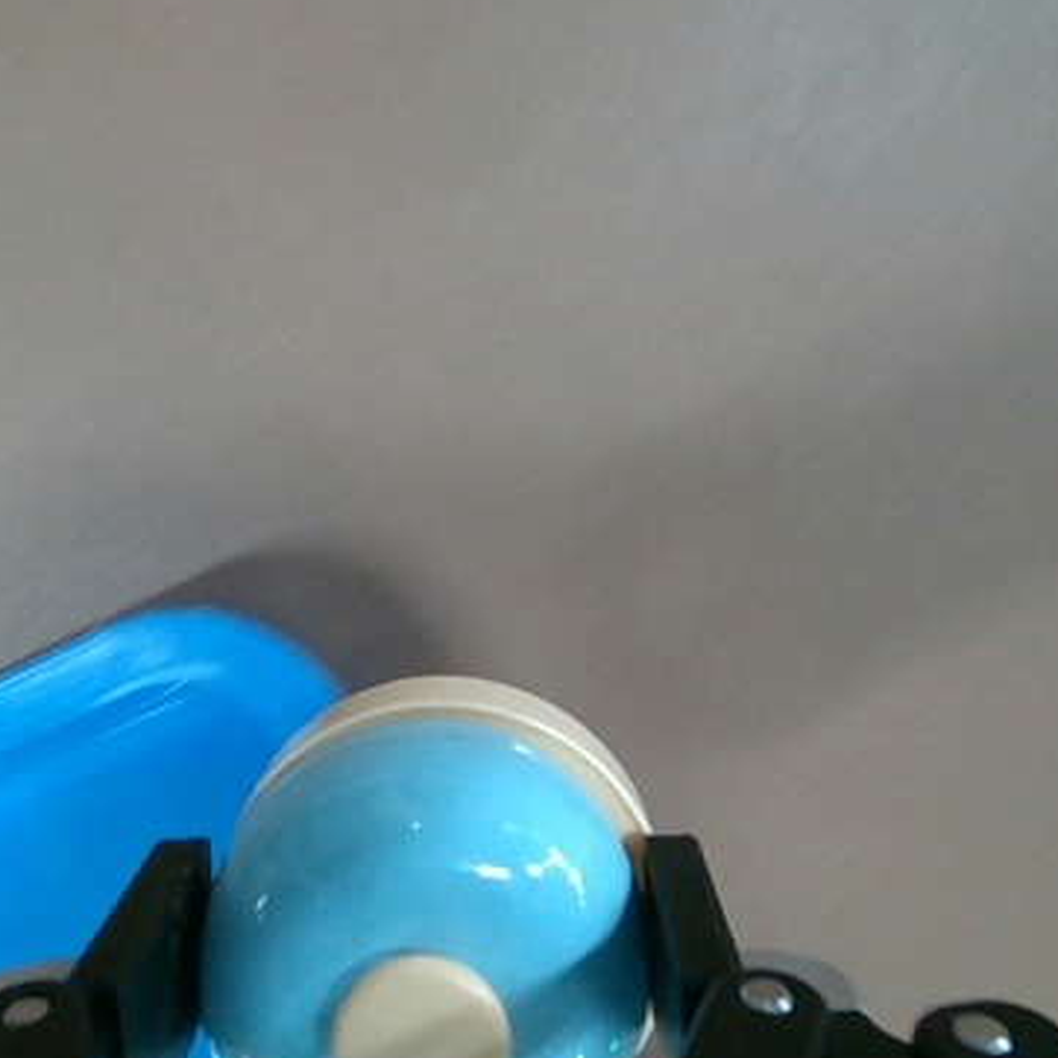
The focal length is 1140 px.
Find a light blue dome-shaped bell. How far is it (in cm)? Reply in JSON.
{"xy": [423, 983], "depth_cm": 12.3}
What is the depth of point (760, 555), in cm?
25.2
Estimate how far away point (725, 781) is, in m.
0.259
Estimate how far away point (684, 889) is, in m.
0.138
